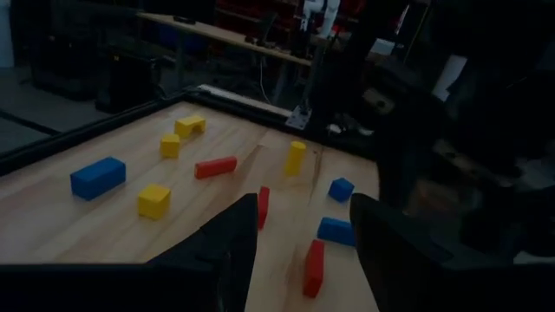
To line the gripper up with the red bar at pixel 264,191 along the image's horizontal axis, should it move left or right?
Left

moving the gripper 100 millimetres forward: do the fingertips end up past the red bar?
No

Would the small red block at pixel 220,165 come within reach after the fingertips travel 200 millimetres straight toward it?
No

